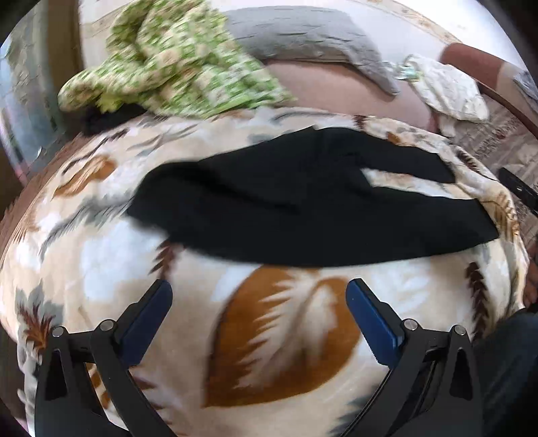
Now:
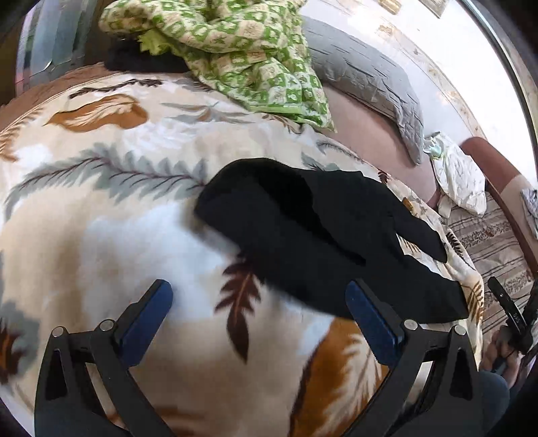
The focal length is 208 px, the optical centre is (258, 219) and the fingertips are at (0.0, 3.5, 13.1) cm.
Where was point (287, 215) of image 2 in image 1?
[216, 193]
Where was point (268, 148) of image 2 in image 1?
[200, 147]
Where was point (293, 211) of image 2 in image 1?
[219, 189]
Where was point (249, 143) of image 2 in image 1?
[176, 153]
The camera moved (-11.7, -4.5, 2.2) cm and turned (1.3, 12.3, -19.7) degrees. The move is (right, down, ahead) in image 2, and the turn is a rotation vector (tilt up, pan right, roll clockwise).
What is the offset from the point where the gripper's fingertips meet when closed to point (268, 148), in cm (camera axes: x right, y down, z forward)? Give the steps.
Same point in image 1: (200, 147)
Lens distortion: small
With the camera's turn undone = (200, 147) rotated by (-1.3, -12.3, 19.7) degrees = (180, 123)
Parallax in x = 180 − 268 = -88 px
Pixels from centre = 180 − 258 = -78 px
Depth = (focal length × move right − pixels from centre × move ahead) / parallax = (208 × (-11.7) − (-78) × 2.2) / (-88) = (-2433.6 − (-171.6)) / (-88) = -2262 / (-88) = 25.7 cm
Right of the camera ≈ 1.3 cm
Down from the camera ≈ -9.2 cm
Offset = (right, down, depth) − fingertips = (1.3, -9.2, 25.7) − (0.0, 3.5, 13.1) = (1.3, -12.7, 12.6) cm
Between the fingers? no
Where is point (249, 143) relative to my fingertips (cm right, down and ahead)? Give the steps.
Same point in image 1: (176, 153)
Lens distortion: too large to triangulate
Depth ≈ 21.0 cm
Right of the camera ≈ -1.0 cm
Down from the camera ≈ -8.1 cm
Offset = (right, down, depth) − fingertips = (-1.0, -8.1, 21.0) − (0.0, 3.5, 13.1) = (-1.0, -11.6, 7.9) cm
Between the fingers? no
